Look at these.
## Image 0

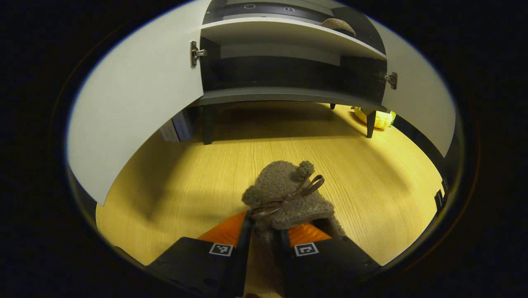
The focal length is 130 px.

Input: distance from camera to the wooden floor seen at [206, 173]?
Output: 22.0 centimeters.
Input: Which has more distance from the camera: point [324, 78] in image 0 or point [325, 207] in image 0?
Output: Point [324, 78] in image 0.
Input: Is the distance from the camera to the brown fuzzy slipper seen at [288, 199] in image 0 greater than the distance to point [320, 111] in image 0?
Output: No.
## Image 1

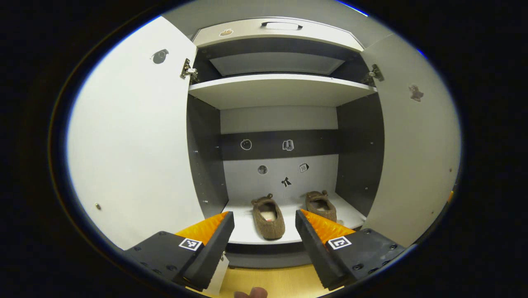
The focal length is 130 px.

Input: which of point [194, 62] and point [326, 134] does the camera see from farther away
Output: Point [326, 134].
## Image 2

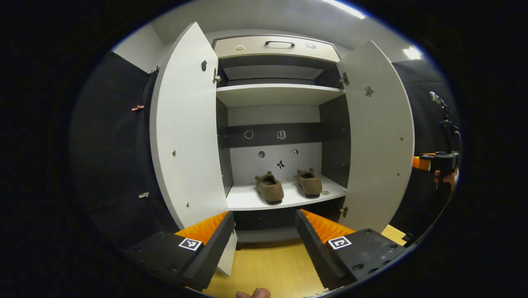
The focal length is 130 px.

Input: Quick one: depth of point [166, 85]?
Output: 13.0 centimeters.
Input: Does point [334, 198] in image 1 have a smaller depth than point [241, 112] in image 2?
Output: Yes.
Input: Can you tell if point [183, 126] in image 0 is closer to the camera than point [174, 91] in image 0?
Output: No.
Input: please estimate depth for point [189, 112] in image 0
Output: 31.3 centimeters.
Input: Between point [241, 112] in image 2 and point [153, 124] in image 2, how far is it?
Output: 55.8 centimeters.
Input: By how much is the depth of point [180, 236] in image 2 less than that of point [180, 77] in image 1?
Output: 12.4 centimeters.
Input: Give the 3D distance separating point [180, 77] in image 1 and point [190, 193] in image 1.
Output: 28.2 centimeters.
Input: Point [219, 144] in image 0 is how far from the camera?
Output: 29.4 centimeters.
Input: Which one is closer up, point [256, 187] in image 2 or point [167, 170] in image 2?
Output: Point [167, 170] in image 2.
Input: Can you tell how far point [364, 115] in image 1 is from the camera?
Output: 32.5 centimeters.
